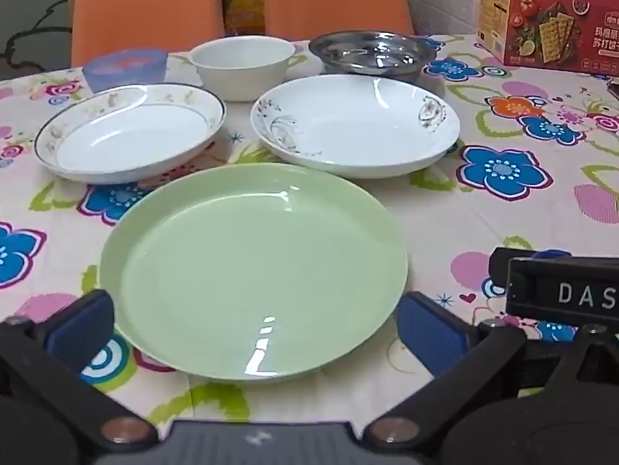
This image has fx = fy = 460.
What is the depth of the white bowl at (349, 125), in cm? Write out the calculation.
Actual span ≈ 17.5 cm
Edges: (252, 126), (459, 126)
Apparent span = 459 - 252 = 207 px
Depth = focal length × actual span / apparent span = 460 × 17.5 / 207 = 38.9 cm
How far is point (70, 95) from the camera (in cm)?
53.8
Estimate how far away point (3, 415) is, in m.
0.06
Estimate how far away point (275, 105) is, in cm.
42.3
